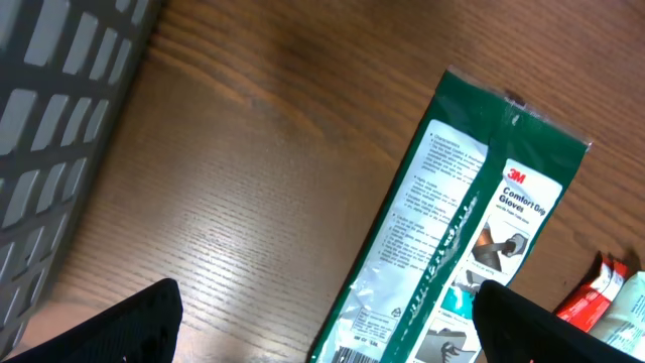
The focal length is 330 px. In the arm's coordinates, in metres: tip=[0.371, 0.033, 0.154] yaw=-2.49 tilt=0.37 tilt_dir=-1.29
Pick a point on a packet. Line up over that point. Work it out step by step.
Packet: pixel (491, 161)
Spot straight below the gripper: (294, 202)
Offset right in the image ≈ 0.152 m
Offset up in the image ≈ 0.034 m
Image right, in the arm's axes = (cos(yaw), sin(yaw)) = (cos(-2.49), sin(-2.49)) = (-0.795, -0.606)
Image up, in the arm's axes = (-sin(yaw), cos(yaw)) = (0.606, -0.795)
Move = offset right · image right + offset up · image up = 0.152 · (-0.795, -0.606) + 0.034 · (0.606, -0.795) = (-0.100, -0.119) m
New position = tip + move = (0.371, 0.033) + (-0.100, -0.119) = (0.271, -0.086) m
Distance to move = √((-0.100)² + (-0.119)²) = 0.155 m
Lined up before moving (within 0.02 m)? 0.155 ≥ 0.02, so no
